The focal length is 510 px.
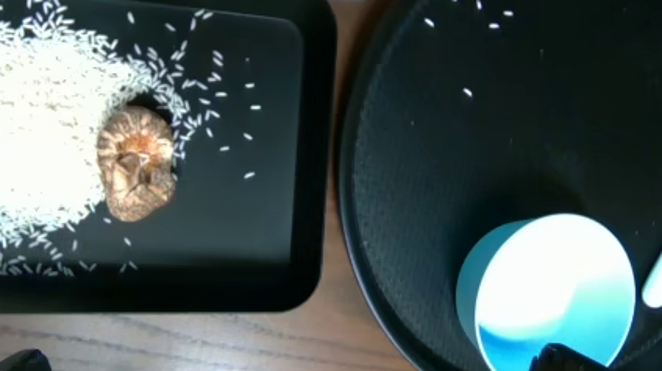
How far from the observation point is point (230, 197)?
1.032 ft

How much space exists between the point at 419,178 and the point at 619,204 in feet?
0.55

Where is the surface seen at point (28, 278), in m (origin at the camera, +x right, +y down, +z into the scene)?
(-0.178, 0.055, 0.283)

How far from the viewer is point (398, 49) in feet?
1.11

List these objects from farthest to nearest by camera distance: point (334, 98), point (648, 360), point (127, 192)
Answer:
point (648, 360), point (334, 98), point (127, 192)

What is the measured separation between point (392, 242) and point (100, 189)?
0.19m

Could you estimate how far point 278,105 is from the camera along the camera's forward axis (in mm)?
319

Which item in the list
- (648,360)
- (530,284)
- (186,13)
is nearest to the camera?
(186,13)

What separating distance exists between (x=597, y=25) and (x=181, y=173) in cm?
31.2

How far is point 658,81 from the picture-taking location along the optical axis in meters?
0.40

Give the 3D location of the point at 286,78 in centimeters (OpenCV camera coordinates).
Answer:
(-2.9, -6.7, 31.9)

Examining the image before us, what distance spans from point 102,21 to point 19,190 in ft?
0.36

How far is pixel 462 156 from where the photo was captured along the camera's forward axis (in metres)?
0.36

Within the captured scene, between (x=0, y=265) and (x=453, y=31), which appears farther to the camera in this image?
(x=453, y=31)

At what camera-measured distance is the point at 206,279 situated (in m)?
0.32

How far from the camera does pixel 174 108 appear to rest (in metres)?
0.30

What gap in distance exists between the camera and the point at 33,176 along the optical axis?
0.28 m

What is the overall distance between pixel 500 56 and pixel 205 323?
0.880ft

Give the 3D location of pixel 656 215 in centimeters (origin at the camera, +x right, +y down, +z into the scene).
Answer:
(25.0, 2.4, 40.8)

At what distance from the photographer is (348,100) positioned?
1.056 feet

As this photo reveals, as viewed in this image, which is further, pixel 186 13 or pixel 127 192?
pixel 186 13

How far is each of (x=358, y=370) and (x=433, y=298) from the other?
0.07m

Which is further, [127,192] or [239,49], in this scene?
[239,49]
